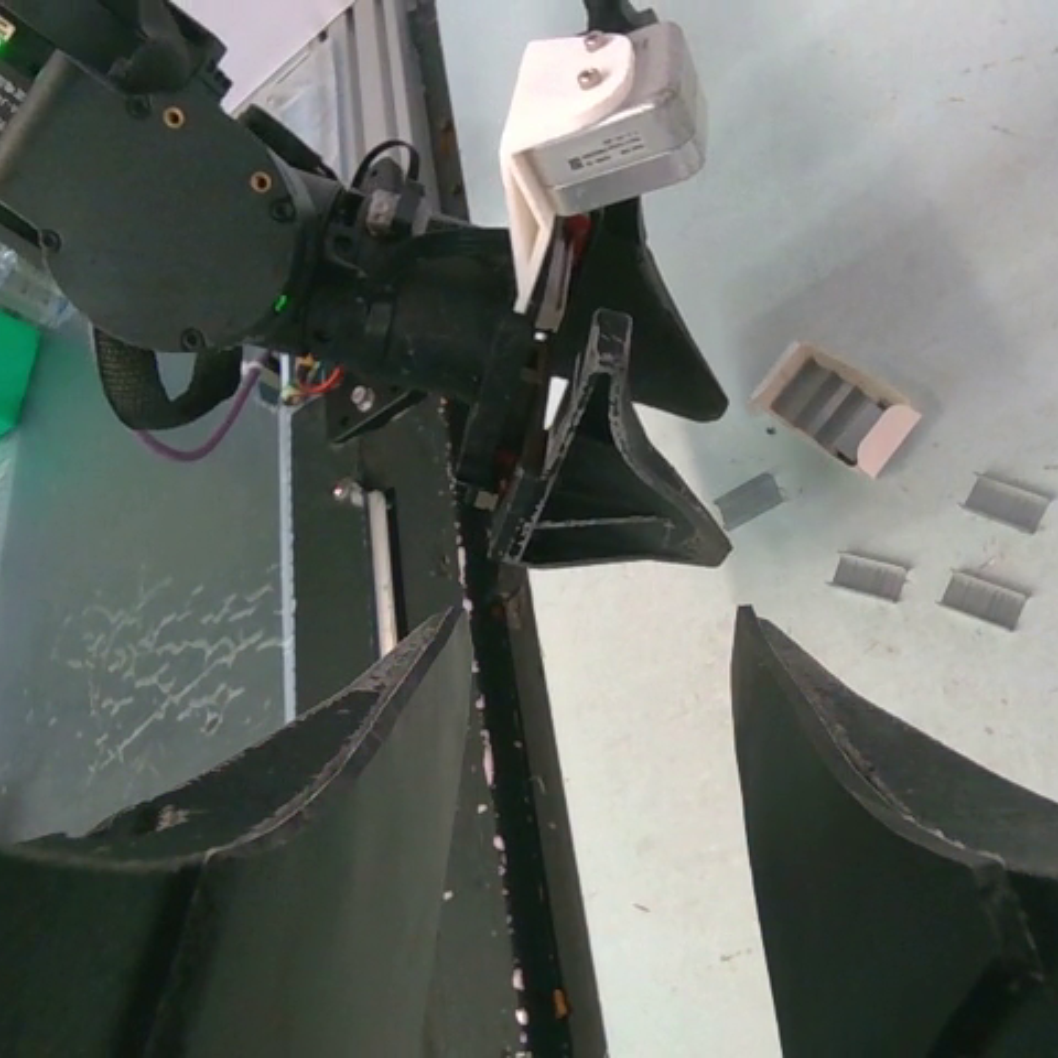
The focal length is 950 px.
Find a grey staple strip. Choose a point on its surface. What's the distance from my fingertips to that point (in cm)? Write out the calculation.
Where the fingertips would meet: at (597, 637), depth ≈ 14.9 cm
Grey staple strip: at (979, 596), depth ≈ 32.4 cm
Forward = object depth − fingertip depth = 32.4 − 14.9 = 17.5 cm
Right of the fingertips ≈ 12.9 cm
Down from the fingertips ≈ 0.6 cm
Straight-line distance = √(forward² + right² + down²) = √(17.5² + 12.9² + 0.6²) = 21.7 cm
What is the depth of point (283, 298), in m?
0.224
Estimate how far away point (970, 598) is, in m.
0.325
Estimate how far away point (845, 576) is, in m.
0.354
